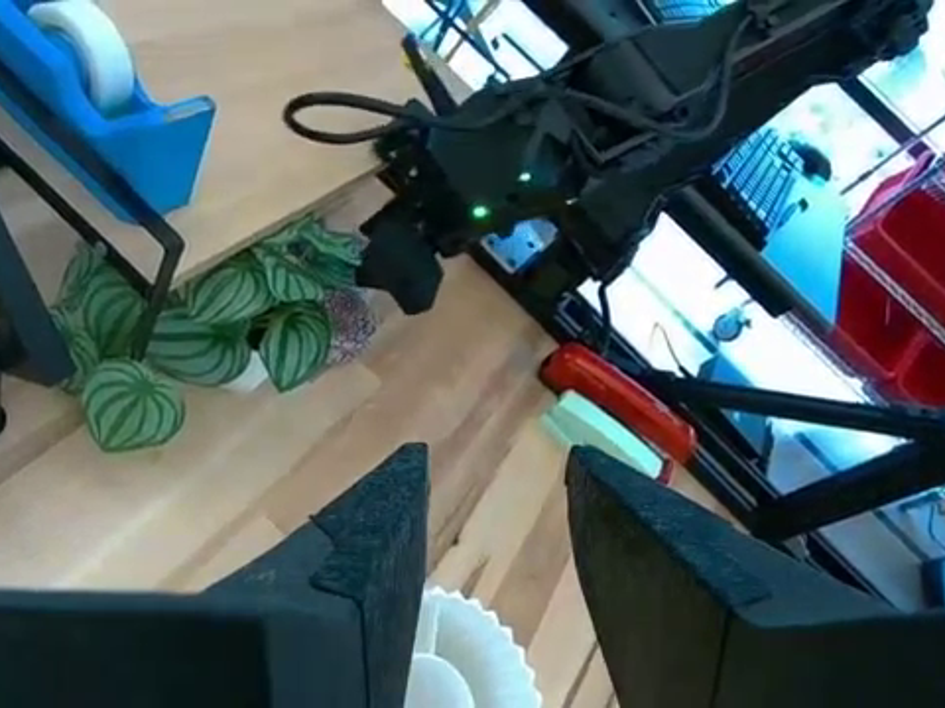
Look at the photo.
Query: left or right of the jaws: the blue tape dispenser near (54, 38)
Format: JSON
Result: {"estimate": "left"}
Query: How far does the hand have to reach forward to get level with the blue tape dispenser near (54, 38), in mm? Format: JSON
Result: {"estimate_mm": 218}
